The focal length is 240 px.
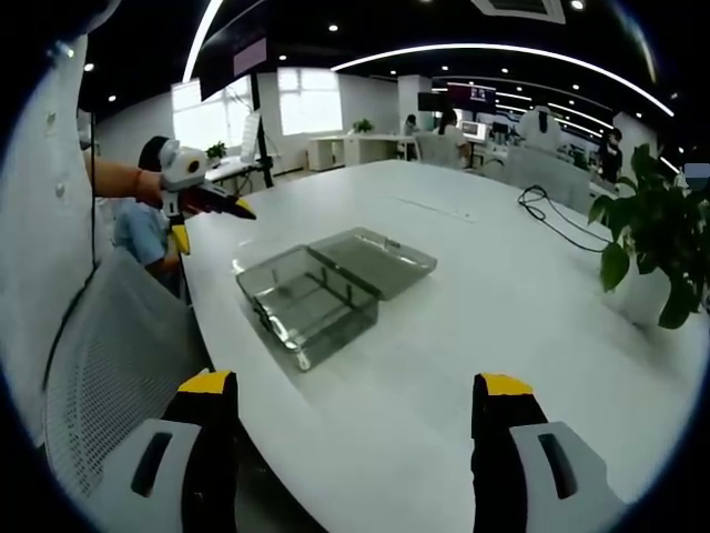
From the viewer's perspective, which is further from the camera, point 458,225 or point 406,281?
point 458,225

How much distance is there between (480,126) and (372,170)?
6.999 ft

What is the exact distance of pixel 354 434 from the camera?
0.17m

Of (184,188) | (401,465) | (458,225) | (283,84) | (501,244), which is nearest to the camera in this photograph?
(401,465)

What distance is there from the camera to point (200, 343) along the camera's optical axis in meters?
0.27

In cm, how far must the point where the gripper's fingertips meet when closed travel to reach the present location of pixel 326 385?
10.5

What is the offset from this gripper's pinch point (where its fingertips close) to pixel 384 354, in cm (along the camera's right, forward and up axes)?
(2.7, 11.4, -2.7)

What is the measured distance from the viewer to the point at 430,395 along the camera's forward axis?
7.61 inches

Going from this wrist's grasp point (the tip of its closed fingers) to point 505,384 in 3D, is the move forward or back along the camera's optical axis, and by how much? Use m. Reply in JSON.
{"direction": "back", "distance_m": 0.043}

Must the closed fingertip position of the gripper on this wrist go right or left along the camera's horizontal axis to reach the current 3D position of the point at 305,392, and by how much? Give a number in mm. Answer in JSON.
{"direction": "left", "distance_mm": 53}

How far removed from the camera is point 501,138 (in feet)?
15.64

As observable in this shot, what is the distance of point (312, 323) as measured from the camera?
0.28 m

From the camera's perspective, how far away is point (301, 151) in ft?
15.59

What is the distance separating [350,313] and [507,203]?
0.71m

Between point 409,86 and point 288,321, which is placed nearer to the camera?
point 288,321

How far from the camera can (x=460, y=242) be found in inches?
16.84

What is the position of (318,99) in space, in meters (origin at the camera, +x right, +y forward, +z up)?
(-0.864, 4.402, 4.063)

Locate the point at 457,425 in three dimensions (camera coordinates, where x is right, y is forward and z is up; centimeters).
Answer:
(9.2, 16.3, -13.8)

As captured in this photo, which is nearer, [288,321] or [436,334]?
[436,334]

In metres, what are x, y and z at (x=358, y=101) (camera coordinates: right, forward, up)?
(0.084, 4.949, 4.426)

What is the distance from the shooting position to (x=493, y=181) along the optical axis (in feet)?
2.94

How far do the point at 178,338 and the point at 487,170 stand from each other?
9.104 ft

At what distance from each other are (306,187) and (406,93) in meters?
5.68

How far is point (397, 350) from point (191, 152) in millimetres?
405

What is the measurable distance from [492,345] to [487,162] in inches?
105.00

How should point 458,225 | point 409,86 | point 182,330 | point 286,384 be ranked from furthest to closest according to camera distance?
point 409,86, point 458,225, point 182,330, point 286,384

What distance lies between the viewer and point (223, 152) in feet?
8.69
